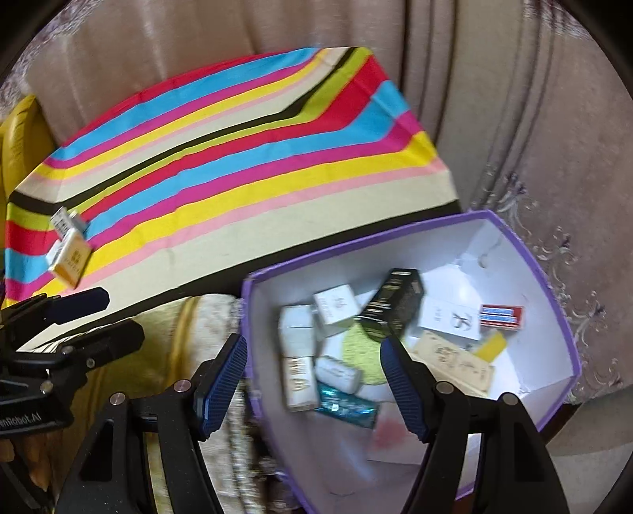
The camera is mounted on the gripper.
- Say whether the spot at column 366, row 400 is located less than 4 in from the camera that shot this.
- No.
- Please tell me whether the spot at column 307, row 355 or the spot at column 454, row 93 is farther from the camera.
- The spot at column 454, row 93.
- farther from camera: the spot at column 491, row 330 than the spot at column 228, row 147?
- No.
- If you stretched a string from the spot at column 491, row 330 straight to the spot at column 144, row 114, how long would it be?
- 32.0 in.
